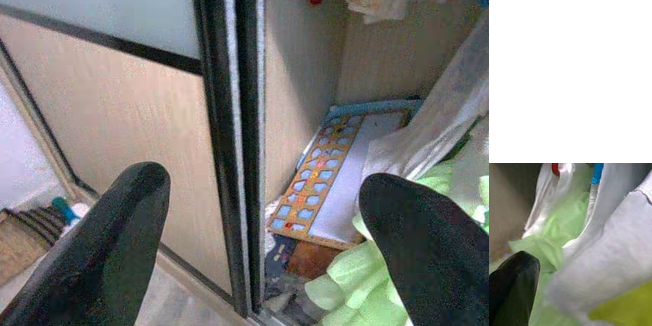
distance from the spot at (513, 297) to the white garment at (607, 272): 135 mm
further back: the spot at (513, 297) or the white garment at (607, 272): the white garment at (607, 272)
sensor-to-spot at (626, 202) distance: 169 mm
additional distance the spot at (611, 225) beyond the spot at (509, 268): 101 mm
depth reading for the spot at (552, 323): 298 mm
measured depth of the spot at (565, 213): 279 mm
depth at the spot at (544, 239): 302 mm
true distance the spot at (544, 239) to the spot at (552, 323): 119 mm
